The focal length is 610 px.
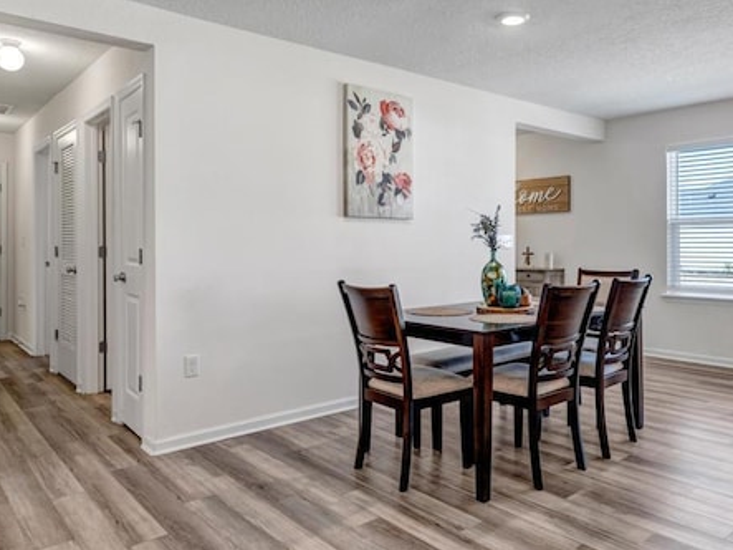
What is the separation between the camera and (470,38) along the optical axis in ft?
11.8

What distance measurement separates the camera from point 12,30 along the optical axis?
12.2 ft

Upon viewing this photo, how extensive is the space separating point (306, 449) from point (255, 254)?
1165mm

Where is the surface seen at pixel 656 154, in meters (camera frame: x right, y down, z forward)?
(2.77, -1.15, 5.55)

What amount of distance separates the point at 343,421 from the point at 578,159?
3.95 metres

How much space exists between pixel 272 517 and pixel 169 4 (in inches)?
101

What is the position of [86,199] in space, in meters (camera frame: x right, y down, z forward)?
(-2.01, -0.55, 4.54)

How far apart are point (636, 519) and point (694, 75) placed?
3364mm

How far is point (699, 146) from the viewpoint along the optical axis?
5.24 metres

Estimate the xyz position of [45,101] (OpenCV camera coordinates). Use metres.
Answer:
(-2.83, -1.54, 5.56)

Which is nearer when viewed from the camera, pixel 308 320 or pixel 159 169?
pixel 159 169

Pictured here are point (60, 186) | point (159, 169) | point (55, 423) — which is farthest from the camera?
point (60, 186)

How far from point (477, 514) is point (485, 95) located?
137 inches

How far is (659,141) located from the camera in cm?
551

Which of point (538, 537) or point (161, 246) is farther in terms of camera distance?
point (161, 246)

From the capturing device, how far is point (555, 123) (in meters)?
5.47

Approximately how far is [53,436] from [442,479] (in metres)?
2.28

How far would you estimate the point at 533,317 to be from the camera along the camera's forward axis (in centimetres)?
301

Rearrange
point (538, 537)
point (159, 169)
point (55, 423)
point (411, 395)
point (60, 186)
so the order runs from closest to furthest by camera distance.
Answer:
point (538, 537), point (411, 395), point (159, 169), point (55, 423), point (60, 186)

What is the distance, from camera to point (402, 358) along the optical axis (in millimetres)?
2688

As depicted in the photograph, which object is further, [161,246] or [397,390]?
[161,246]

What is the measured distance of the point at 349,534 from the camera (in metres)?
2.36

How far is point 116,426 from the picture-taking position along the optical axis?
3823 millimetres
